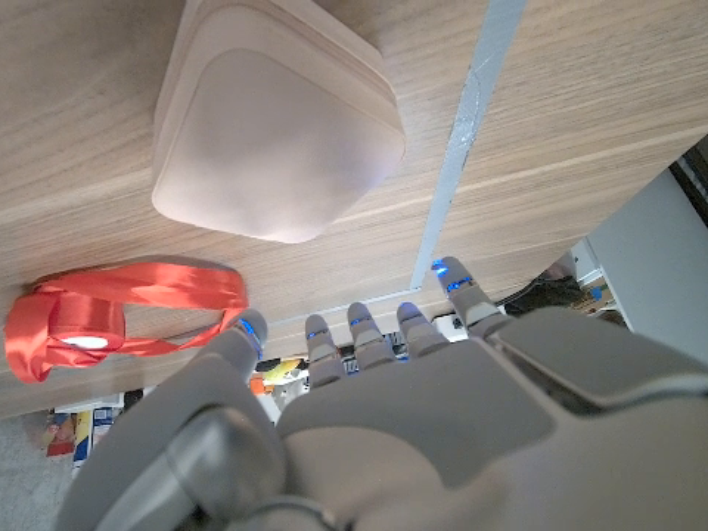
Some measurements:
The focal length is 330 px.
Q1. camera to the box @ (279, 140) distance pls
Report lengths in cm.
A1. 13.3

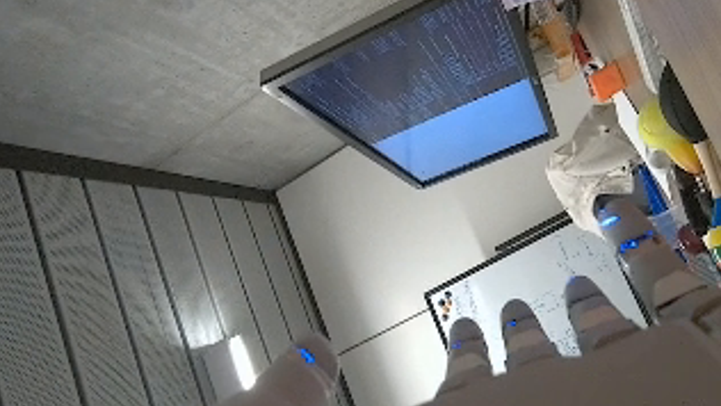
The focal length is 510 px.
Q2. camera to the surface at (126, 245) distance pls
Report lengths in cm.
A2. 189.6

